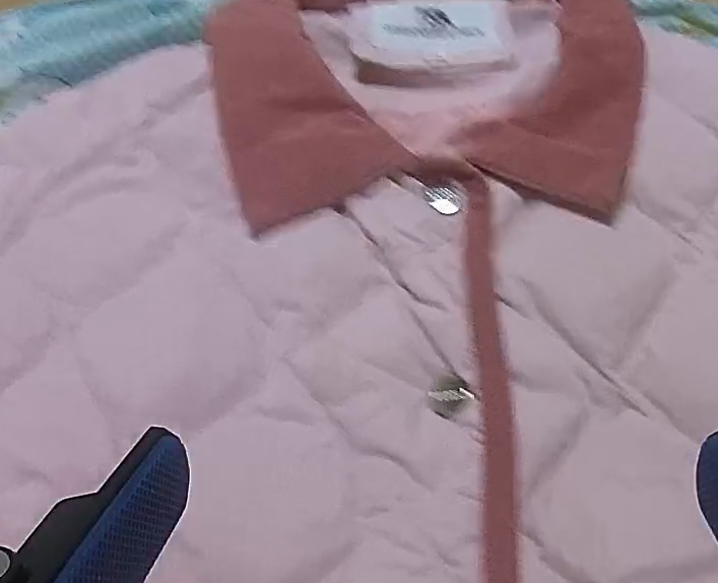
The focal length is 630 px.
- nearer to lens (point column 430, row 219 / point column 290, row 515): point column 290, row 515
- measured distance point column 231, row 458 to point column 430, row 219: 12.7cm
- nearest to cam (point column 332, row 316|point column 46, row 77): point column 332, row 316
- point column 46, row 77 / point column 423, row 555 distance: 37.0cm
